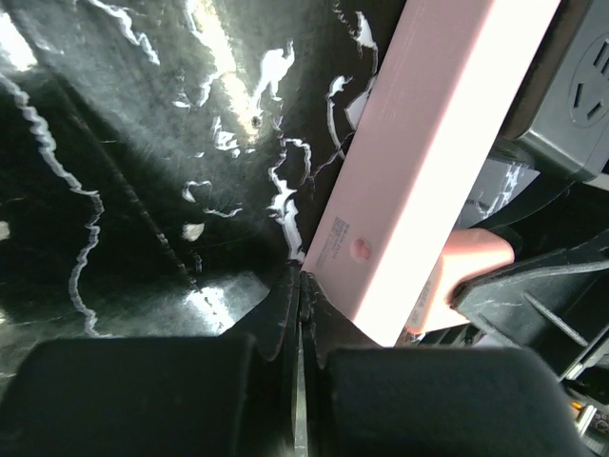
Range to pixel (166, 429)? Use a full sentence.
In this image, the depth of pixel (166, 429) is roughly 1.2 in.

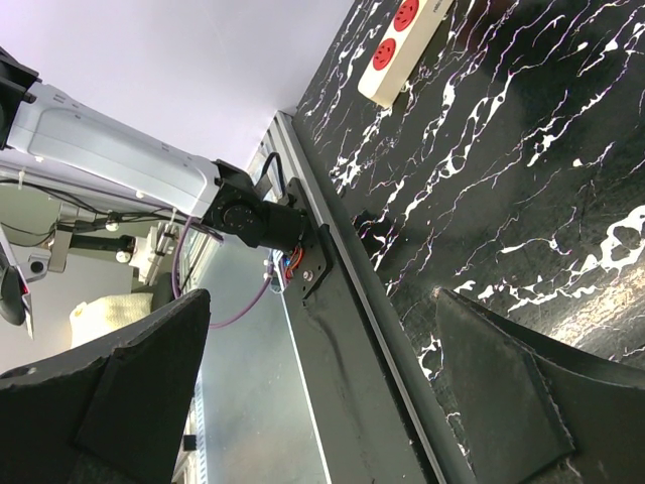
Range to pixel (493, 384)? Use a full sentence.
In this image, the depth of pixel (493, 384) is roughly 3.9 in.

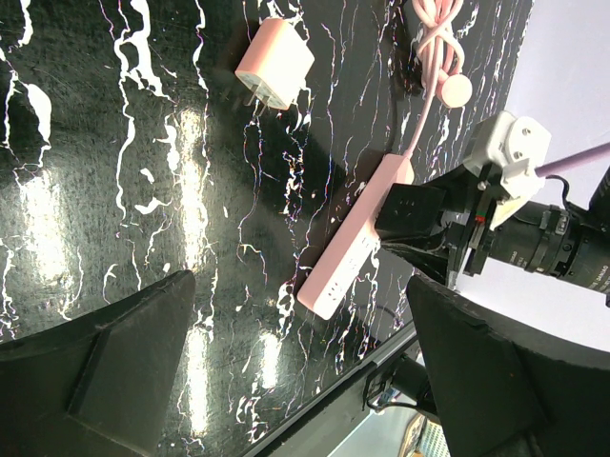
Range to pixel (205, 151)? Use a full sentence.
In this image, the depth of pixel (205, 151) is roughly 10.1 in.

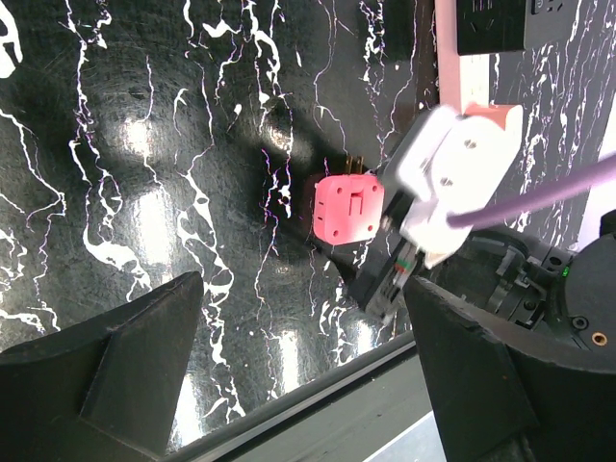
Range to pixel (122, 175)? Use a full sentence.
In this image, the depth of pixel (122, 175) is roughly 8.6 in.

